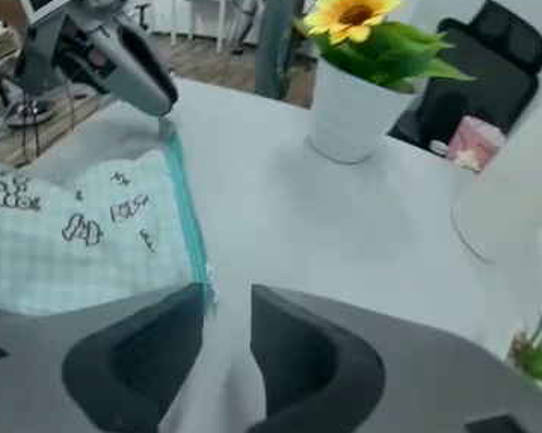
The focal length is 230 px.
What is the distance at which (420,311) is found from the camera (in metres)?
0.168

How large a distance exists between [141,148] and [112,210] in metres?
0.099

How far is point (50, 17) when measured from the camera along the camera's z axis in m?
0.073

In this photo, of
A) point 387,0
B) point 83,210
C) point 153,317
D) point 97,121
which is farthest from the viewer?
point 97,121

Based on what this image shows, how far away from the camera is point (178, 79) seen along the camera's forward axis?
12.30 inches

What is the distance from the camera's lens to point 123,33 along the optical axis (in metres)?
0.141

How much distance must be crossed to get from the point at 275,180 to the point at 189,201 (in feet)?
0.294

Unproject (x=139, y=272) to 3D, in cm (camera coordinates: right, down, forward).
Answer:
(-7.2, 3.4, 11.5)

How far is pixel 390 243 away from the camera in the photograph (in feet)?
0.661

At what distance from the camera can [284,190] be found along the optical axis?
21.1 centimetres

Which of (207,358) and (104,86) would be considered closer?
(207,358)

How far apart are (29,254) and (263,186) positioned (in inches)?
7.14

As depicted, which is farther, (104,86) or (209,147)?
(209,147)

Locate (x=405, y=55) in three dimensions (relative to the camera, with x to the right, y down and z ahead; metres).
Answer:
(0.123, -0.132, 0.158)

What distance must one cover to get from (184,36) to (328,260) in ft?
11.727

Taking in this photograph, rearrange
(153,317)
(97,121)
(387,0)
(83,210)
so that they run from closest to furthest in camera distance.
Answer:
(153,317) → (83,210) → (387,0) → (97,121)

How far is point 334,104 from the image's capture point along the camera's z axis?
20.3cm

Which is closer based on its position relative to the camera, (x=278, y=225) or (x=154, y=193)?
(x=154, y=193)

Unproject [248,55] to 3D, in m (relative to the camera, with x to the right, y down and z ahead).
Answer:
(-0.226, -2.054, 2.454)

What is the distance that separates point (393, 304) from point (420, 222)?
103 mm

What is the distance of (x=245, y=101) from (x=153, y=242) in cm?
25.6

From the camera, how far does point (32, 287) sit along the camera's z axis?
80mm

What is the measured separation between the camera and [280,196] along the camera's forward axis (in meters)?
0.206
